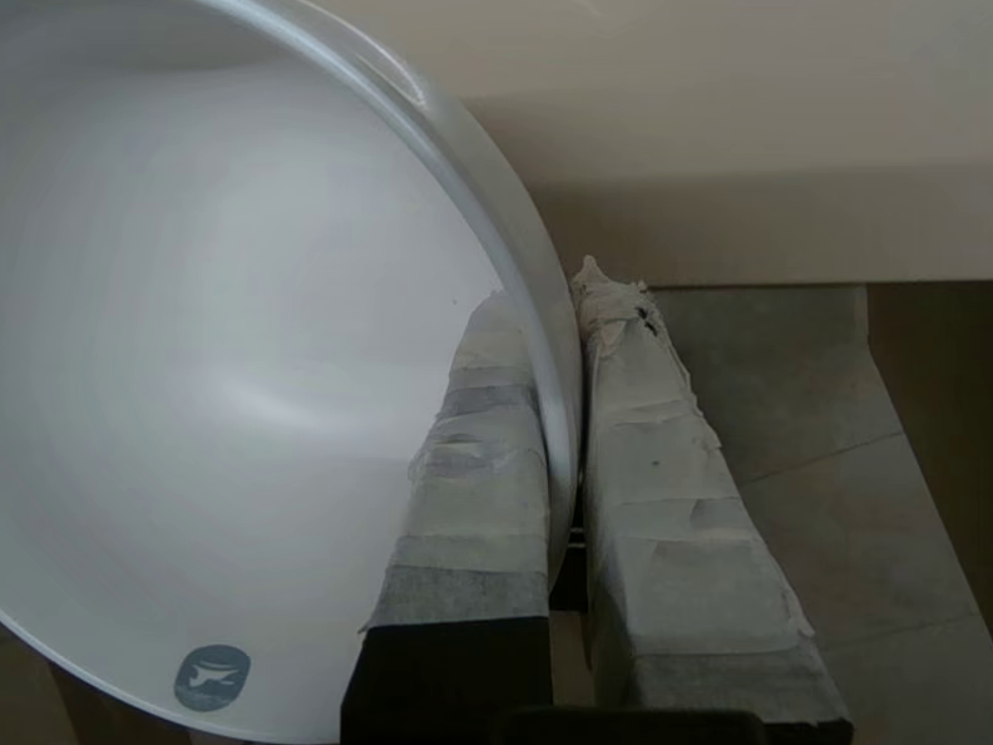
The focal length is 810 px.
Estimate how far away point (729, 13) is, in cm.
17.6
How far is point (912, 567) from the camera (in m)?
1.229
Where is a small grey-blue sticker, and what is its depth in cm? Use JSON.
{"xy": [212, 675], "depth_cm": 15.1}
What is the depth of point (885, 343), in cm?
94.2
